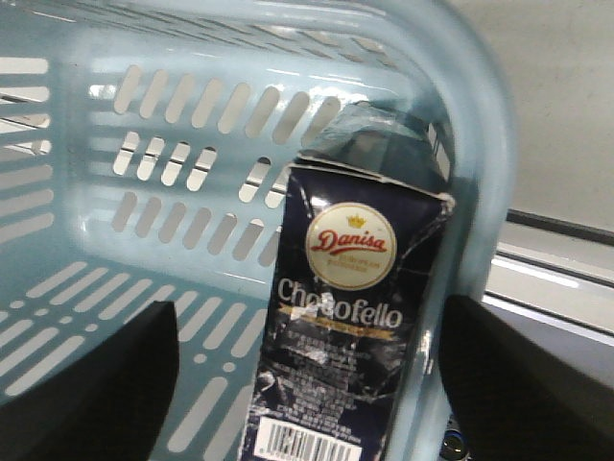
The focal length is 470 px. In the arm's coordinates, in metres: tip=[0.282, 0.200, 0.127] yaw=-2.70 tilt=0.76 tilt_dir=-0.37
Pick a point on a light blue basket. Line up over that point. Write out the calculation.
Light blue basket: at (139, 100)
Spot straight below the gripper: (306, 335)
Offset right in the picture ≈ -0.176 m
Offset up in the picture ≈ 0.129 m
Picture right, in the arm's axes = (cos(yaw), sin(yaw)) = (cos(-2.70), sin(-2.70)) = (-0.904, -0.427)
Picture up, in the arm's axes = (-sin(yaw), cos(yaw)) = (0.427, -0.904)
Move = offset right · picture right + offset up · picture up = -0.176 · (-0.904, -0.427) + 0.129 · (0.427, -0.904) = (0.214, -0.041) m
New position = tip + move = (0.282, 0.200) + (0.214, -0.041) = (0.496, 0.159) m
Length of the move = √(0.214² + (-0.041)²) = 0.218 m
Lined up already (within 0.02 m)? 0.218 ≥ 0.02, so no
